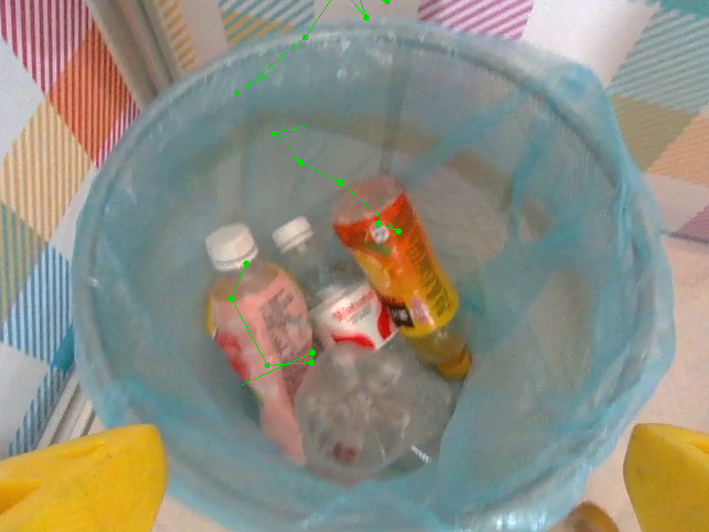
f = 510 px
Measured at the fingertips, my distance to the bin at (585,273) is 21.0 centimetres.
